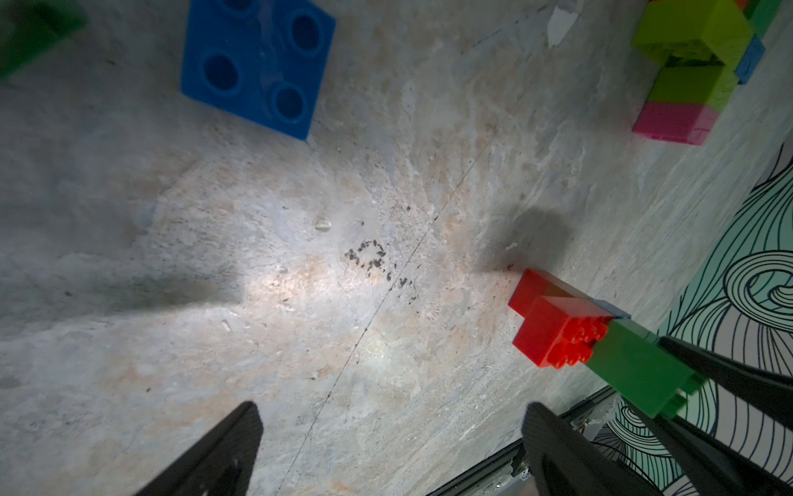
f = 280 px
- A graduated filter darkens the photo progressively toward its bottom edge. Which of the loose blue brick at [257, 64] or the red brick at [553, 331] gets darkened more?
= the red brick
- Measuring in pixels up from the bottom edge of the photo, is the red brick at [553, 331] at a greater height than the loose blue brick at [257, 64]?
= no
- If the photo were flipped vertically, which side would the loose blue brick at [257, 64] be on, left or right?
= left
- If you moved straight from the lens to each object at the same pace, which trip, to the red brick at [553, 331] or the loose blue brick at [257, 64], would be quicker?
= the loose blue brick
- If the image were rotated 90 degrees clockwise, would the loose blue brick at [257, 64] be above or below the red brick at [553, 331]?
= above
